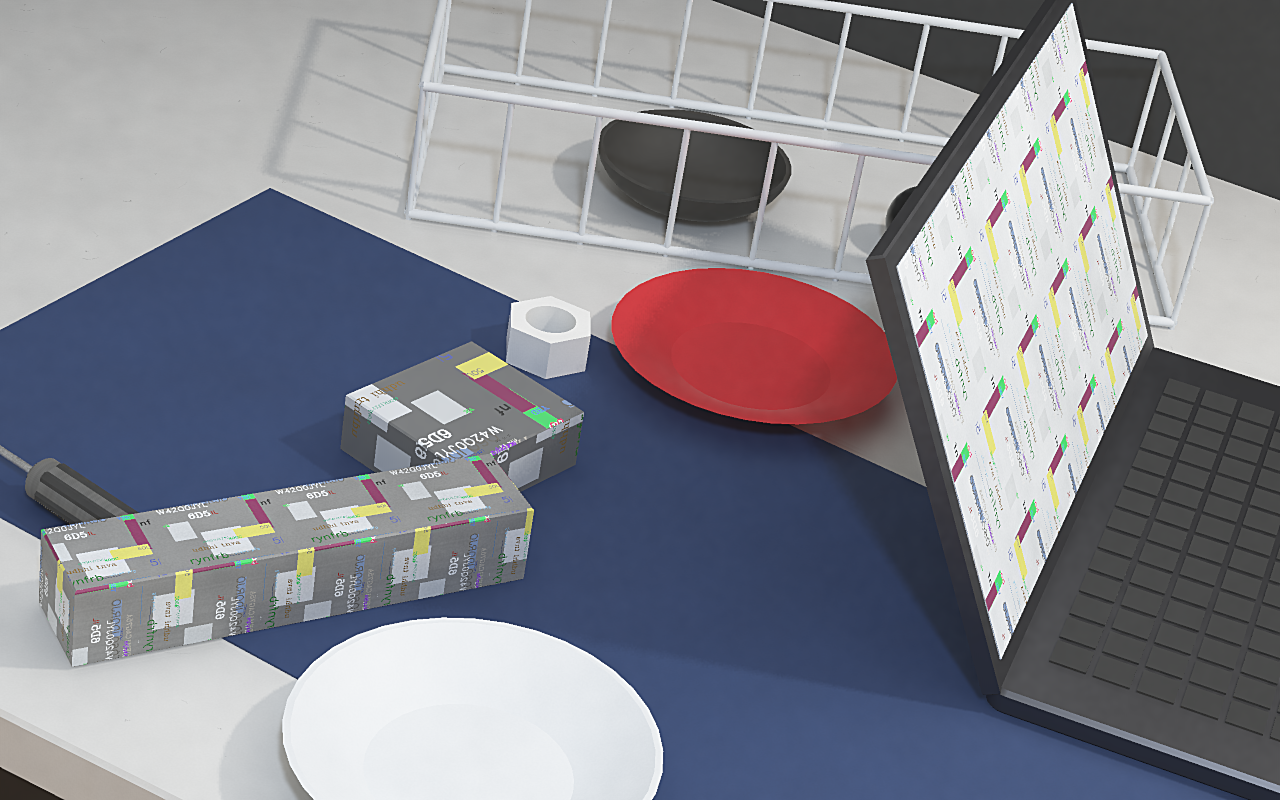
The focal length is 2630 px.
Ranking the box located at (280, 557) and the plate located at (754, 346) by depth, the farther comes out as the plate.
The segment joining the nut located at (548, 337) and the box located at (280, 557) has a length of 0.24 meters.
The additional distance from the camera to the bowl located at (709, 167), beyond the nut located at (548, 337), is 0.21 meters.
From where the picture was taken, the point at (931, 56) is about 1.61 meters away.
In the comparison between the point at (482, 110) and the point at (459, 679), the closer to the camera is the point at (459, 679).
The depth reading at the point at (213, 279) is 1.29 meters.
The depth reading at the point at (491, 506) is 1.10 meters.
